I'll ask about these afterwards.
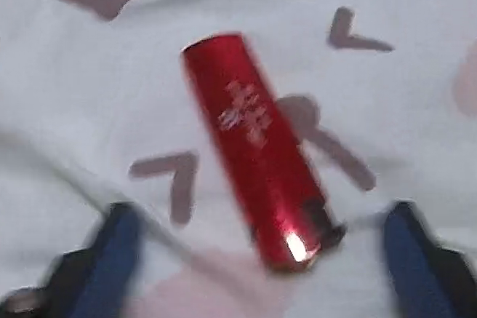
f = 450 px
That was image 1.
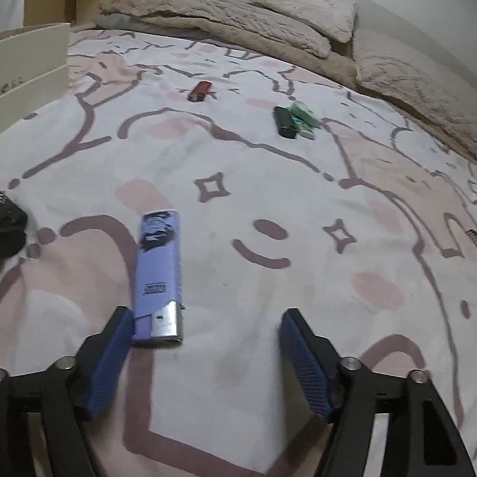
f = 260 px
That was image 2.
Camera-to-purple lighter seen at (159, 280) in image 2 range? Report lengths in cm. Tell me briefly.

Maybe 12.1cm.

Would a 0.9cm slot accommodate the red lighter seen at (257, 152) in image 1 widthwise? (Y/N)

N.

